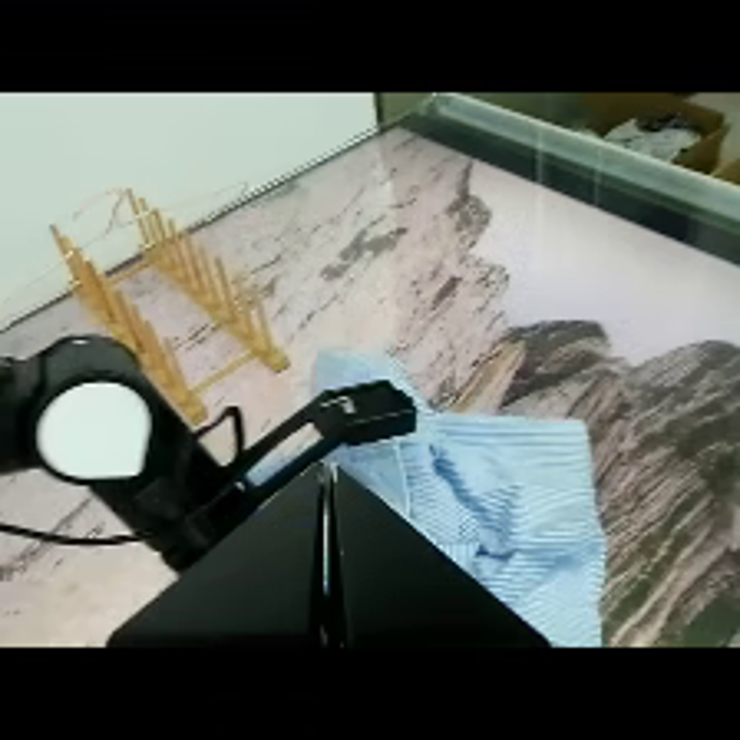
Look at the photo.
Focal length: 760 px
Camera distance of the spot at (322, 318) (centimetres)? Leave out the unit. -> 93.0
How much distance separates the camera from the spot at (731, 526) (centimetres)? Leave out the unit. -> 60.6
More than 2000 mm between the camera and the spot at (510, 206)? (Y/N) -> N.
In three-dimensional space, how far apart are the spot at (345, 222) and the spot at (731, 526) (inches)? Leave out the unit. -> 26.7
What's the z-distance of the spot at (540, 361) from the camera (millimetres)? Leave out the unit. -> 797
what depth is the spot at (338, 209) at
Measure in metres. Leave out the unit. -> 1.132
